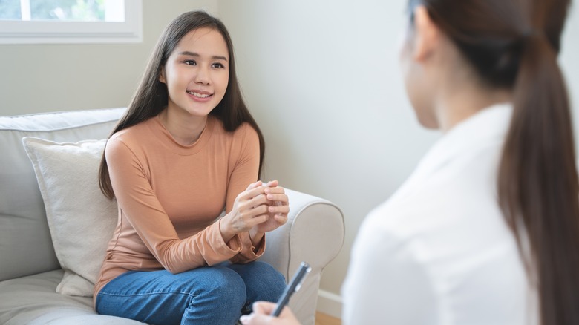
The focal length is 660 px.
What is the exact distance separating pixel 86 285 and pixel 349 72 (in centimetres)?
127

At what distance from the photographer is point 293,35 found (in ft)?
8.91

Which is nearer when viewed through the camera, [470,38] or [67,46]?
[470,38]

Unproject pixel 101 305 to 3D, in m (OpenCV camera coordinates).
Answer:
(-0.51, 0.39, 1.78)

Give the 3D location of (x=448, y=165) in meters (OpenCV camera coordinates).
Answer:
(0.18, 0.00, 0.73)

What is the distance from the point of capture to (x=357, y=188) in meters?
2.62

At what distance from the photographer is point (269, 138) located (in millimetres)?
2908

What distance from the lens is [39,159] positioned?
188cm

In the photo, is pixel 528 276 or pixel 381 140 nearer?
pixel 528 276

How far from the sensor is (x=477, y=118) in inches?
29.7

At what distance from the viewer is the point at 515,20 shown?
710 mm

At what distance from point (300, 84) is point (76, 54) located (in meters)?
0.89

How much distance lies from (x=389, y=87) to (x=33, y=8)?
4.44 feet

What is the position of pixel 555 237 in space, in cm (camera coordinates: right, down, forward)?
(29, 8, 71)

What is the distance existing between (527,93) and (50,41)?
2.05 m

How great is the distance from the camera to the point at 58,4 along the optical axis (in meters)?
2.52

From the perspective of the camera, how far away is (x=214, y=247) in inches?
67.2

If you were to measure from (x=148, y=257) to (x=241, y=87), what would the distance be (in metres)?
1.27

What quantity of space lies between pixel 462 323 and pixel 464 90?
277mm

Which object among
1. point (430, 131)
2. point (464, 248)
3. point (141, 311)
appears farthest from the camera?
point (430, 131)

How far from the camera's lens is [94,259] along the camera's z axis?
192 cm

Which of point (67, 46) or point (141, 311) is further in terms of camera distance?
point (67, 46)

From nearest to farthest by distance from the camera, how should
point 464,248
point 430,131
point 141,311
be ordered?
point 464,248 < point 141,311 < point 430,131
